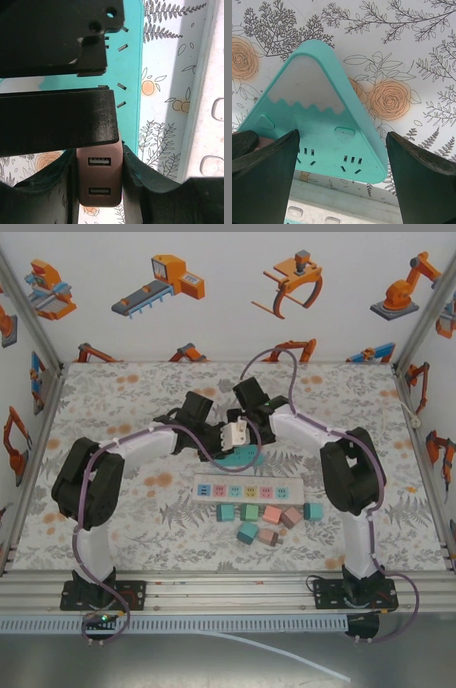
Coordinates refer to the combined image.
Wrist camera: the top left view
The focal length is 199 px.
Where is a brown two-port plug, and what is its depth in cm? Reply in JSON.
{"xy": [99, 200], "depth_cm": 11.6}
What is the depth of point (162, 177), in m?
0.083
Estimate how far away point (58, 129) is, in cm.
7.4
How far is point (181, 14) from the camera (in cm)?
16.1
